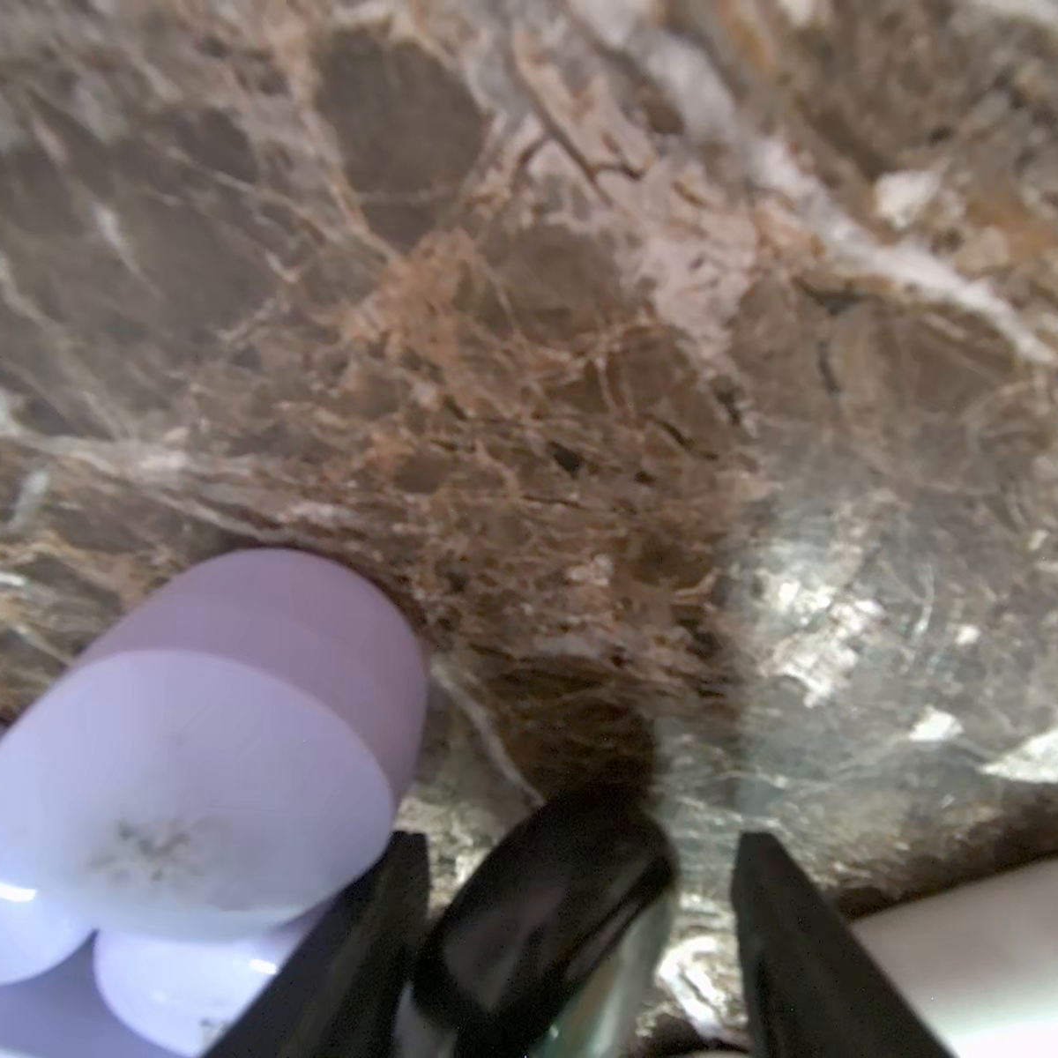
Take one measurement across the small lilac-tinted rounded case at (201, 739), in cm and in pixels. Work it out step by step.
Real span ≈ 3.7 cm
Edges: (100, 638), (346, 883)
Span in pixels = sqrt((346 - 100)^2 + (883 - 638)^2) = 347 px
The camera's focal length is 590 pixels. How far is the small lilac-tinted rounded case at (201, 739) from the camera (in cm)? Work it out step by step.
Distance = focal length * real span / span in pixels = 590 * 3.7 / 347 = 6.3 cm
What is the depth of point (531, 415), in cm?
7.0
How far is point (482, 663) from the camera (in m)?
0.09
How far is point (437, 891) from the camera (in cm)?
11.6
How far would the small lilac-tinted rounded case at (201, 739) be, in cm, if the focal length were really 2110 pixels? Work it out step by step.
Distance = focal length * real span / span in pixels = 2110 * 3.7 / 347 = 22.5 cm
